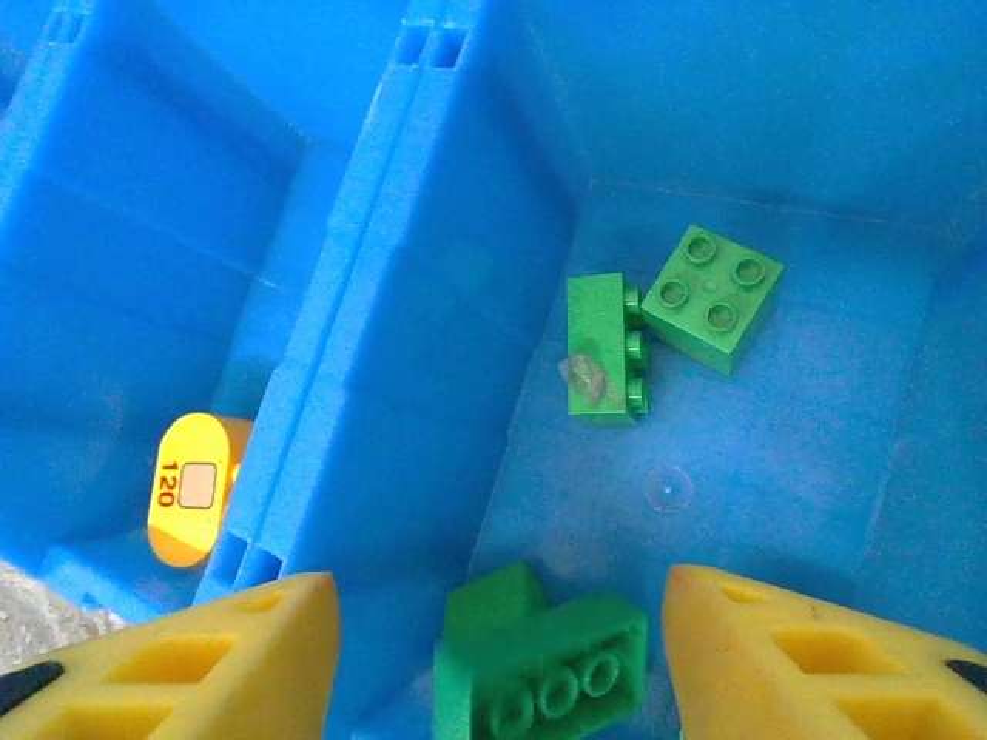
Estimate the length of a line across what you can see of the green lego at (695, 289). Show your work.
Real size ≈ 3.1 cm
Opposite edges: (662, 273), (753, 319)
Apparent size = sqrt((753 - 662)^2 + (319 - 273)^2) = 102 px
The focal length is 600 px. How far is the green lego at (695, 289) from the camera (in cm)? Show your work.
Depth = focal length * real size / apparent size = 600 * 3.1 / 102 = 18.2 cm
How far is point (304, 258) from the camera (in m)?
0.291
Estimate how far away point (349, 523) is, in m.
0.154
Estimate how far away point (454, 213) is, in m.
0.162
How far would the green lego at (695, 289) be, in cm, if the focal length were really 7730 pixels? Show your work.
Depth = focal length * real size / apparent size = 7730 * 3.1 / 102 = 234.9 cm
